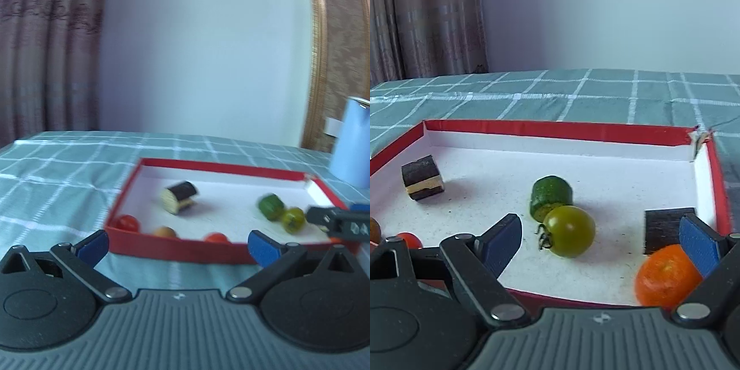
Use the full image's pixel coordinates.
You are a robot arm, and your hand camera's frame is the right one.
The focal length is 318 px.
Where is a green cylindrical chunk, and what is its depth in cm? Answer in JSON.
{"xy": [550, 195], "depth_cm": 22.4}
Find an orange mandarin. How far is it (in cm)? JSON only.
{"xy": [666, 276], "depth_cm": 15.0}
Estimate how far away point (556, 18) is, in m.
1.15
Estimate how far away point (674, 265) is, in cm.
15.3
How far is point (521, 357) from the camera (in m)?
0.04
